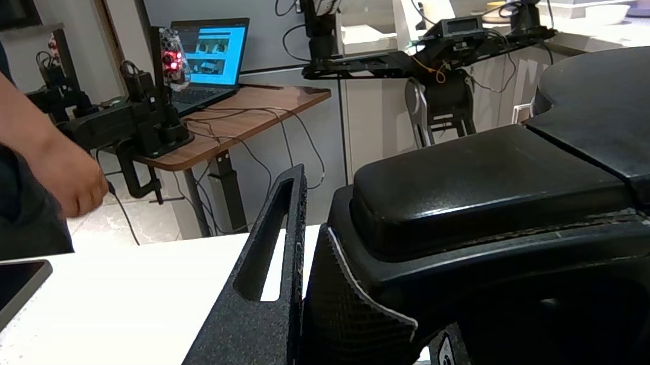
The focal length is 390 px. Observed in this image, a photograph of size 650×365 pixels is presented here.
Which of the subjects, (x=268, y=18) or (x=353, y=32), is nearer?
(x=268, y=18)

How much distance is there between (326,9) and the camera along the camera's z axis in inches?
41.74

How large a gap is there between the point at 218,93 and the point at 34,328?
893 mm

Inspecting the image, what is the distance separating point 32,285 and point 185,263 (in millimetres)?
128

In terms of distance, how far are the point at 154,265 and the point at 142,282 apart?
0.02m

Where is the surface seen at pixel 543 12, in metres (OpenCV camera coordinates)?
(0.768, -0.595, 1.401)

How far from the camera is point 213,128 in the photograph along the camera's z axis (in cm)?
88.9

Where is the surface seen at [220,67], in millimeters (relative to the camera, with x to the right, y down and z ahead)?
(-308, -339, 1172)

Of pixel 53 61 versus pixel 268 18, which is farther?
pixel 268 18

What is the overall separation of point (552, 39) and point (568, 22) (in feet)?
0.35

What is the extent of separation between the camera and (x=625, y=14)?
130.7cm

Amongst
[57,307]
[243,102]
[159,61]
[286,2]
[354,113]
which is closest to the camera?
[57,307]

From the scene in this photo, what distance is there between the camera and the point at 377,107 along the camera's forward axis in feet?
5.43

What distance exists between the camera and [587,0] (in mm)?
1416

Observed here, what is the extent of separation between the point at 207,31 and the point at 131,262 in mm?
1013

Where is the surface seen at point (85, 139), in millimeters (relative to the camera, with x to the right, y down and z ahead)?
(-409, -74, 670)

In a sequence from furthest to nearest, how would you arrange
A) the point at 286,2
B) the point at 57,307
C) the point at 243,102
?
1. the point at 286,2
2. the point at 243,102
3. the point at 57,307

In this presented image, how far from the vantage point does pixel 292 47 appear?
1.42 m

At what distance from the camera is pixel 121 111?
70.8 cm

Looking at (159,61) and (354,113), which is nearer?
(159,61)

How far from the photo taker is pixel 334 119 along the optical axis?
1627 millimetres

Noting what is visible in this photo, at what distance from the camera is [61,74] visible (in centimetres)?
86.6

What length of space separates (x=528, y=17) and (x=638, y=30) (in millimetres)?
295
